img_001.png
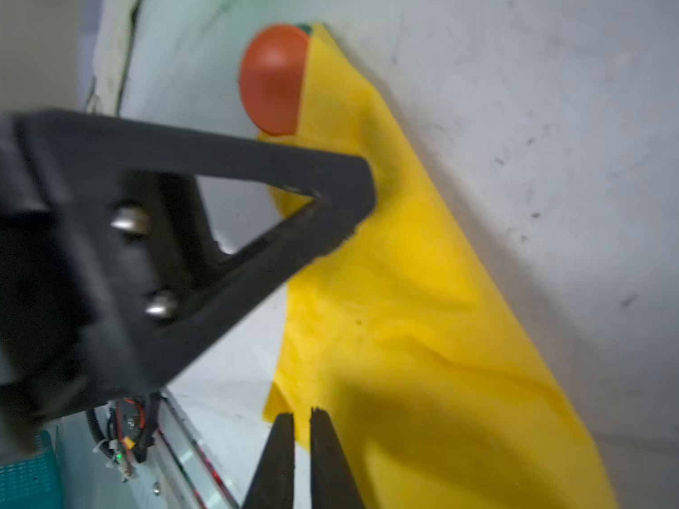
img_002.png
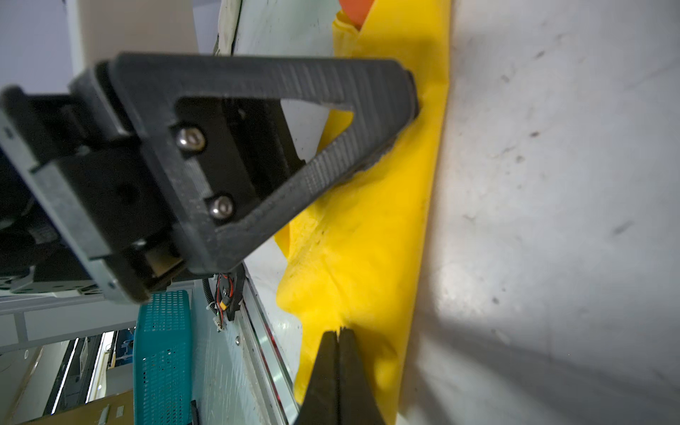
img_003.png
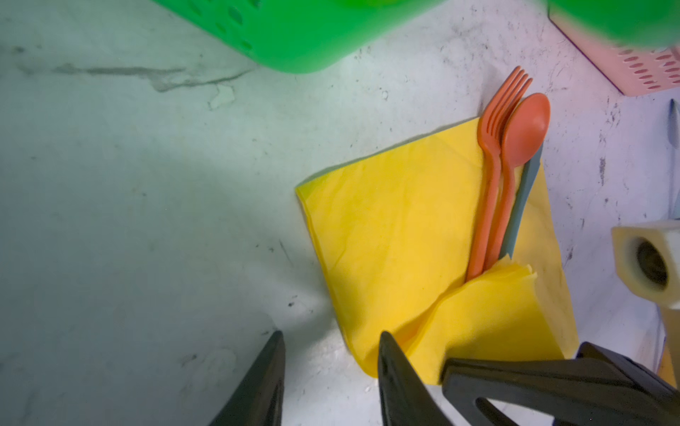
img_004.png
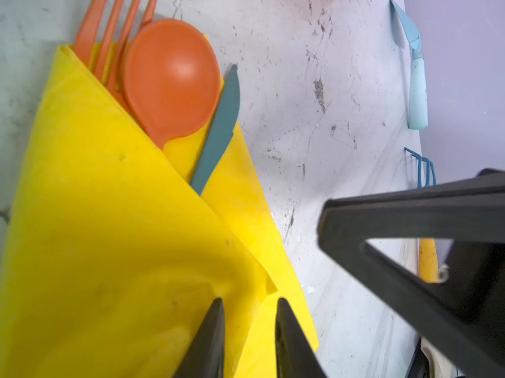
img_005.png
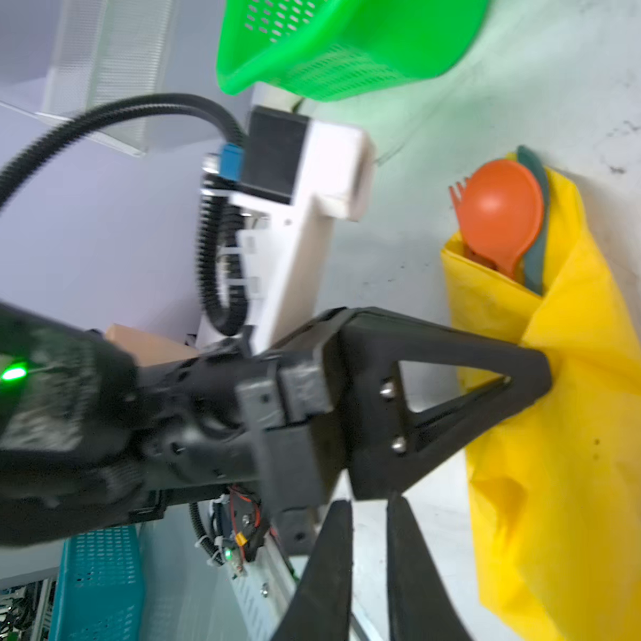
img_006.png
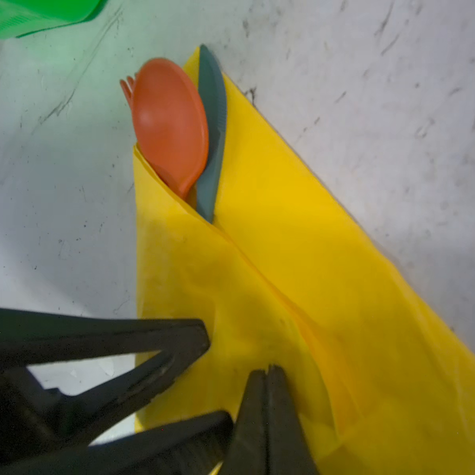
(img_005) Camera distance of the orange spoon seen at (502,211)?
165 mm
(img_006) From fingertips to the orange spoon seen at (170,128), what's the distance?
95 mm
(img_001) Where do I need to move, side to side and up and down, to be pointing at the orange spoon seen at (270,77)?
10 mm left / 93 mm up
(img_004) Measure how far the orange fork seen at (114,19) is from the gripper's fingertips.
125 mm
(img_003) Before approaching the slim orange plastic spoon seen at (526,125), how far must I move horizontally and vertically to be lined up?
126 mm right / 64 mm up
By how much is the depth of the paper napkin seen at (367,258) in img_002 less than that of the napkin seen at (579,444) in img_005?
34 mm
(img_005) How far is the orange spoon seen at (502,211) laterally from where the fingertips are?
65 mm right
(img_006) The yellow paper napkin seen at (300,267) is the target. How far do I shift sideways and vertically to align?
13 mm right / 37 mm up
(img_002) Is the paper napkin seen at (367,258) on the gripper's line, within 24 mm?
no
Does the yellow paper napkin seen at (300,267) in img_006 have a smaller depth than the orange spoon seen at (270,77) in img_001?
yes
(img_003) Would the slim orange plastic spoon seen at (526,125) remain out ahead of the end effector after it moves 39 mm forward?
yes
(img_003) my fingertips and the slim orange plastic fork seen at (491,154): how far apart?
141 mm
